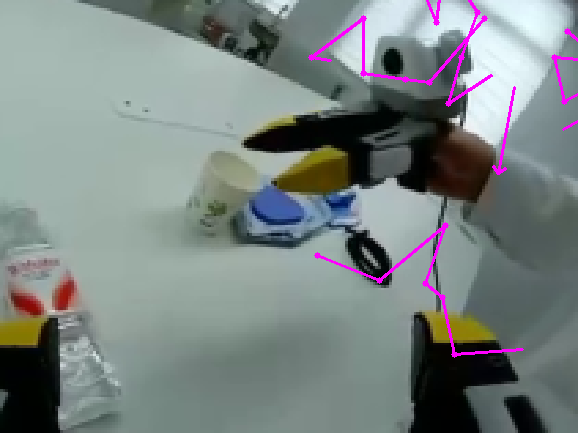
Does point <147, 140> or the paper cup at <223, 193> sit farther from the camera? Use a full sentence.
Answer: Of the pair point <147, 140> and the paper cup at <223, 193>, the one farther out is point <147, 140>.
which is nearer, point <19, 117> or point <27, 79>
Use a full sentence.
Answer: Between point <19, 117> and point <27, 79>, the one more in the foreground is point <19, 117>.
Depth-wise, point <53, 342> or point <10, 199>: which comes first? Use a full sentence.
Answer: In this photo, of point <53, 342> and point <10, 199>, the one closer to the camera is point <53, 342>.
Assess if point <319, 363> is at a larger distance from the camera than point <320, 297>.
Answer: No
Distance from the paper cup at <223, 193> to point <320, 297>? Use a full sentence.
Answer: The straight-line distance between point <320, 297> and the paper cup at <223, 193> is 20.0 cm.
